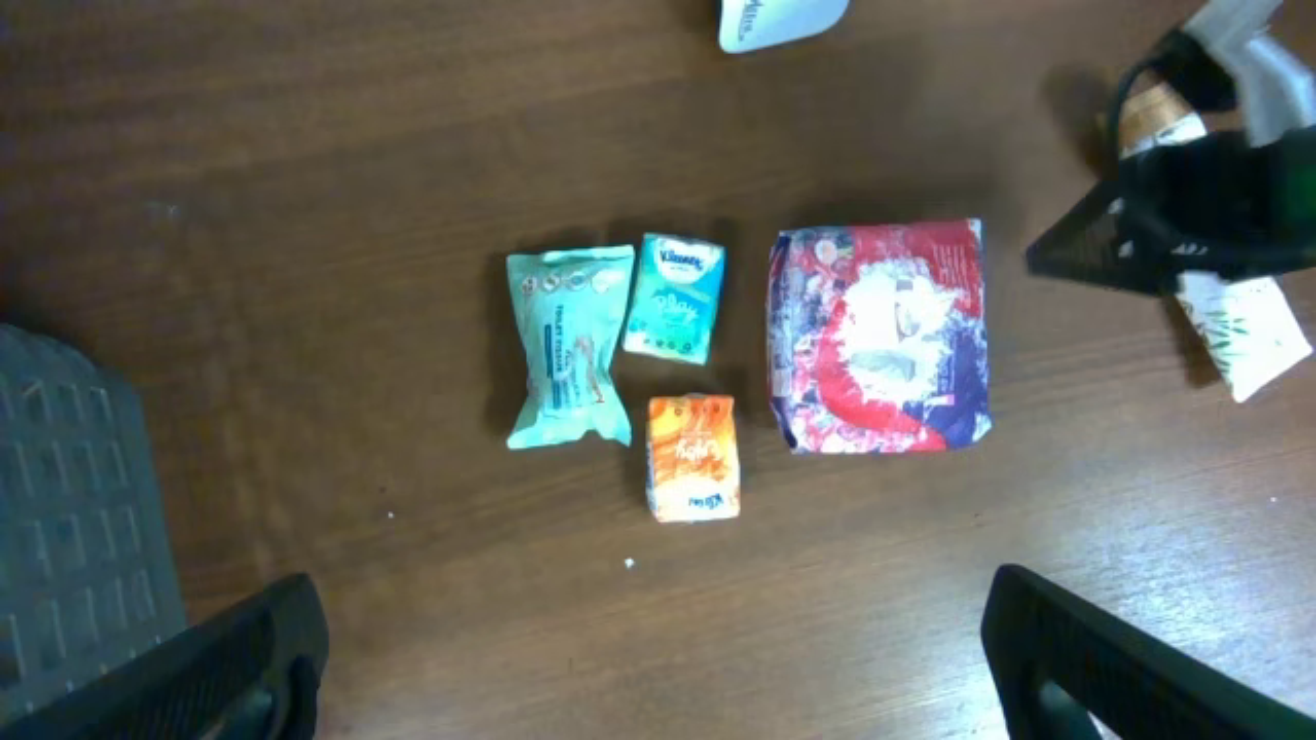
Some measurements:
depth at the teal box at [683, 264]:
41 centimeters
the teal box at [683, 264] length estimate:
7 centimeters
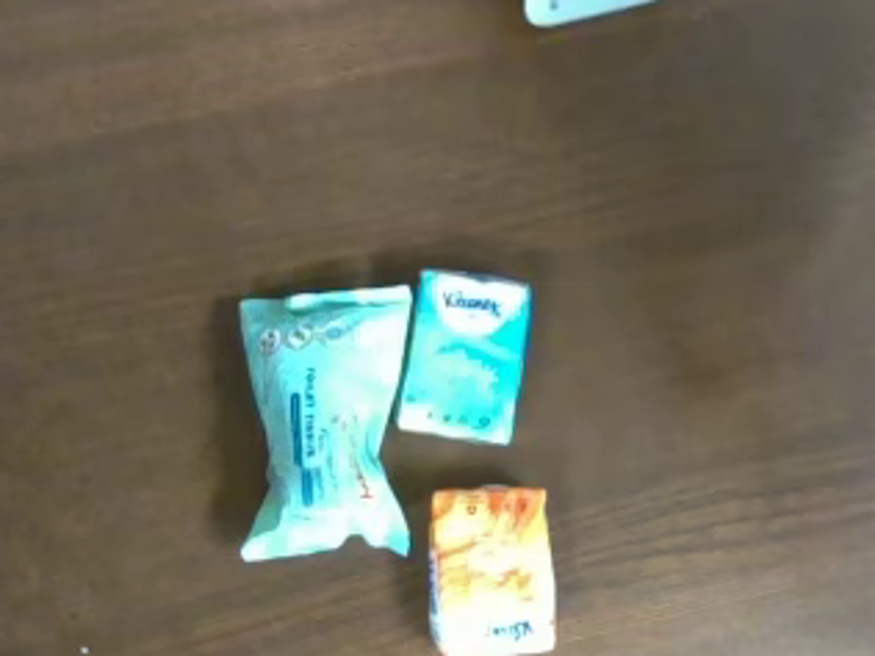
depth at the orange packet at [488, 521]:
41 centimeters
